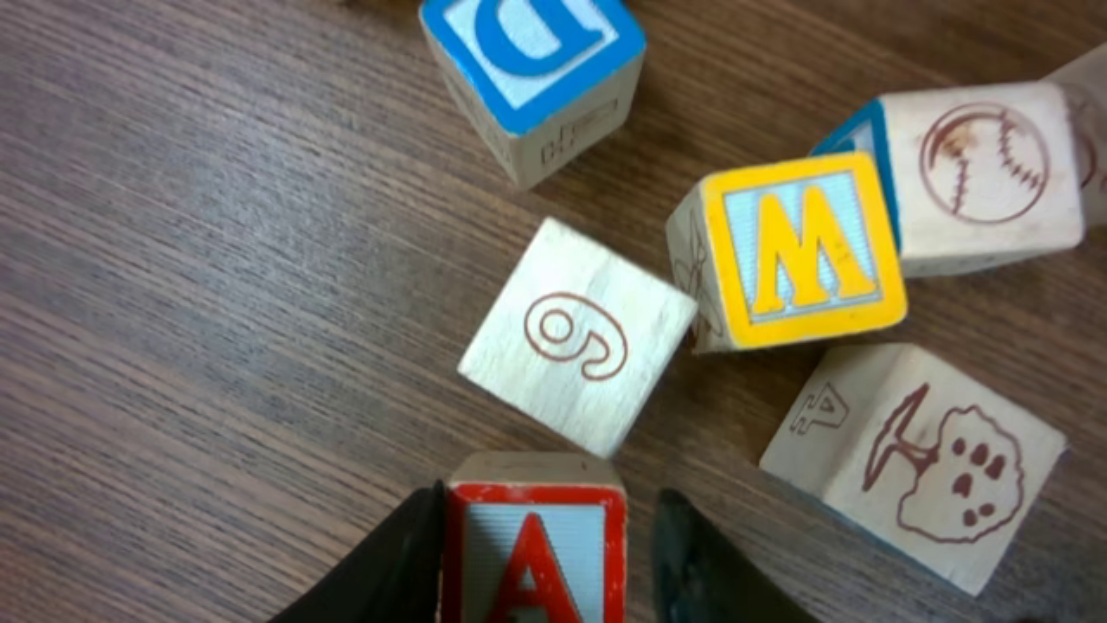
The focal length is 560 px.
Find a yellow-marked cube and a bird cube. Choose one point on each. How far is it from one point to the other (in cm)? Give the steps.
Yellow-marked cube: pixel (779, 231), depth ~ 9.3 cm
Bird cube: pixel (905, 443), depth ~ 9.1 cm
Difference across the image ~ 4.0 cm
Depth difference = 9.3 - 9.1 = 0.2 cm
Straight-line distance = sqrt(difference across the image**2 + depth difference**2) = sqrt(4.0**2 + 0.2**2) = 4.0 cm
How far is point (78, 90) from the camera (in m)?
0.13
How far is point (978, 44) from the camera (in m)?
0.13
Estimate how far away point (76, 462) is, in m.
0.12
